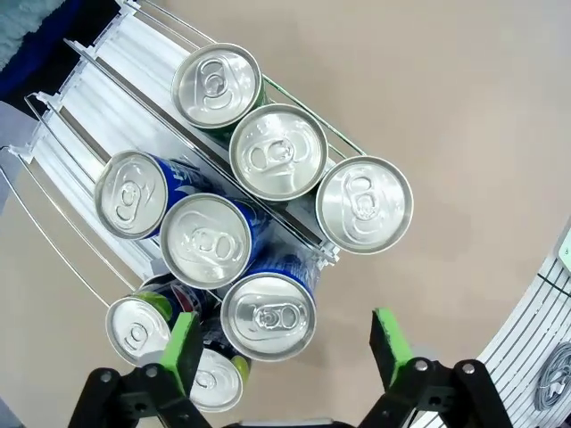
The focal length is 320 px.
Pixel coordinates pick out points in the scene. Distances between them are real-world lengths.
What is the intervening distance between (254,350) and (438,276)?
22.2cm

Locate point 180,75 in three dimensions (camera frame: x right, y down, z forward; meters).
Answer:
(-0.061, -0.082, 0.166)

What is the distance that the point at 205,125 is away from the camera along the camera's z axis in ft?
0.550

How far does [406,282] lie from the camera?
1.002ft

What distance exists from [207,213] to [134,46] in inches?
10.66

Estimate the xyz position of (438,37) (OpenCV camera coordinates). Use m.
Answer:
(0.170, -0.200, 0.292)

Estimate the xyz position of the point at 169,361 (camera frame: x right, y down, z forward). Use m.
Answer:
(-0.042, 0.052, 0.103)

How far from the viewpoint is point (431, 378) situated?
0.088 metres

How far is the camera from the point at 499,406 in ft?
0.220

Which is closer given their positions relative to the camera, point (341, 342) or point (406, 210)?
point (406, 210)

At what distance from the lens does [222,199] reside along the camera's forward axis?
16.5cm

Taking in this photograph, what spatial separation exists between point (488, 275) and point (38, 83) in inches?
22.66

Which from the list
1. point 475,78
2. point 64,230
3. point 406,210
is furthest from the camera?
point 64,230

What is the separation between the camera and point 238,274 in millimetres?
168

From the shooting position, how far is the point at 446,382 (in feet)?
0.284

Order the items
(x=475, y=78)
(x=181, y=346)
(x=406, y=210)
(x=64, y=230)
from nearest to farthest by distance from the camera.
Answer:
(x=181, y=346)
(x=406, y=210)
(x=475, y=78)
(x=64, y=230)

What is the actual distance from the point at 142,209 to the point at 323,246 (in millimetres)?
178

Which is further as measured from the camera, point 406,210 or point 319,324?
point 319,324

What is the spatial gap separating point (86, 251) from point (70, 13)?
0.286 m

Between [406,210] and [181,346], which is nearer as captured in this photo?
[181,346]

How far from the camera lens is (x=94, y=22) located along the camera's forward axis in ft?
0.954

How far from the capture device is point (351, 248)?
165mm

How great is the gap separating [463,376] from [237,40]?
0.340 m
